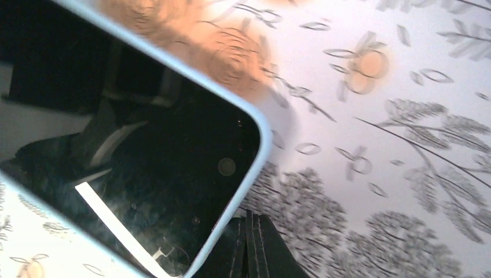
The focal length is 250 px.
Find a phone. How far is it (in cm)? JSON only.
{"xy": [164, 153], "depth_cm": 9.9}
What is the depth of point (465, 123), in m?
0.085
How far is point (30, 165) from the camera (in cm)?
10.8
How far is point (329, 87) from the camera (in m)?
0.091
